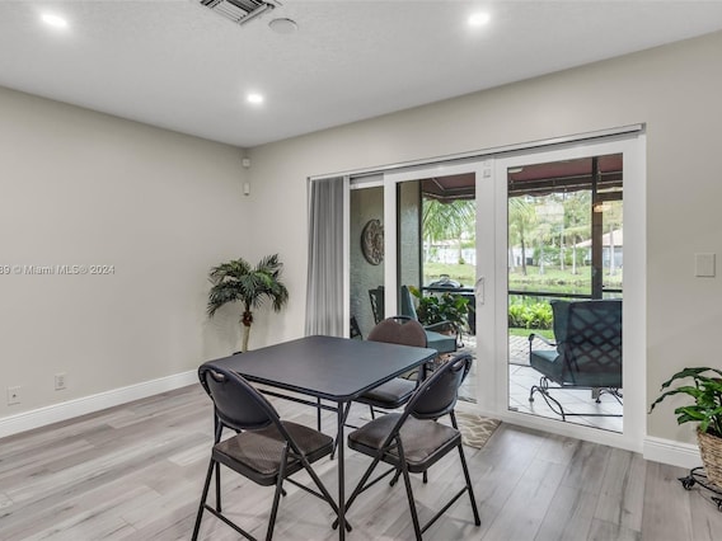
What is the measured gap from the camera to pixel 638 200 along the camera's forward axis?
2.81m

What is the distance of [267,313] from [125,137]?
227 cm

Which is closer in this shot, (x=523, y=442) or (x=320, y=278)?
(x=523, y=442)

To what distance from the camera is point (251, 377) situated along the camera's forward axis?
6.62 feet

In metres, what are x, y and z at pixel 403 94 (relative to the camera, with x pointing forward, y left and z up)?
(3.38, -0.34, 1.41)

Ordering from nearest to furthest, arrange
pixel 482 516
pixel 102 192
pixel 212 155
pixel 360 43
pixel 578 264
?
pixel 482 516 < pixel 360 43 < pixel 578 264 < pixel 102 192 < pixel 212 155

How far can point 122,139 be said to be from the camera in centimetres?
390

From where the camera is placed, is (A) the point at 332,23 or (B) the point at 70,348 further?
(B) the point at 70,348

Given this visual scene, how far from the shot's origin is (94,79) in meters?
3.05

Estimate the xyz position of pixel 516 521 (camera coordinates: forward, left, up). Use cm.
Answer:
(213, -78, -126)

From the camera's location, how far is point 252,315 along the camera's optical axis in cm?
478

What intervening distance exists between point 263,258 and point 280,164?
1.09m

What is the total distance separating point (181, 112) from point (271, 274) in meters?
1.78

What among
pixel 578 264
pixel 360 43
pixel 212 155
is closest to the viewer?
pixel 360 43

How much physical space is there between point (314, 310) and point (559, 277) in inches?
93.4

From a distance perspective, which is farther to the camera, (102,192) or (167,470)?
(102,192)

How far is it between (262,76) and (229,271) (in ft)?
7.15

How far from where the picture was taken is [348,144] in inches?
163

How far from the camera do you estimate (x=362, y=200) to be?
169 inches

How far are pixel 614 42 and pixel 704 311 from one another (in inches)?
67.9

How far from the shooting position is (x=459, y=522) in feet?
6.96

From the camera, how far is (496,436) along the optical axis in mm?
3131

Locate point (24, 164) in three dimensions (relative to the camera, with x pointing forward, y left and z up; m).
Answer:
(3.29, 2.63, 0.83)
